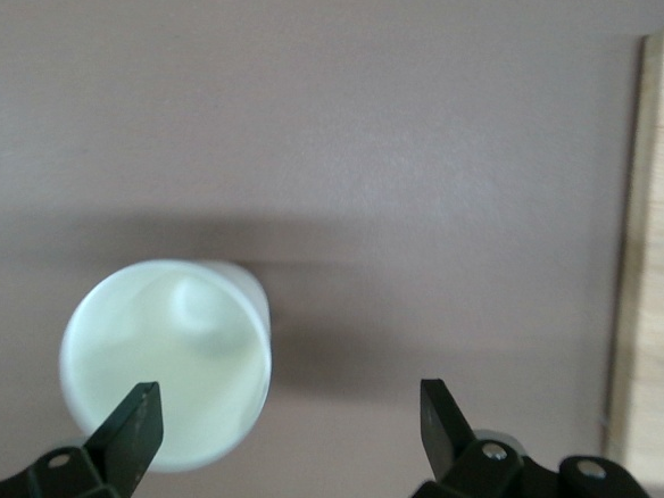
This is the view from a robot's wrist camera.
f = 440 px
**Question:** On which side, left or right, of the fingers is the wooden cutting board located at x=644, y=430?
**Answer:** Right.

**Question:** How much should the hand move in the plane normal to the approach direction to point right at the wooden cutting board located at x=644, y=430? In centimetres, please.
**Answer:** Right 18.0 cm and down 5.3 cm.

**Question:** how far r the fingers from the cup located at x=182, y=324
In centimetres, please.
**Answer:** 9.4 cm.

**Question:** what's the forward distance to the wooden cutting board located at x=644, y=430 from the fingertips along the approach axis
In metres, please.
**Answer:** 0.055 m.

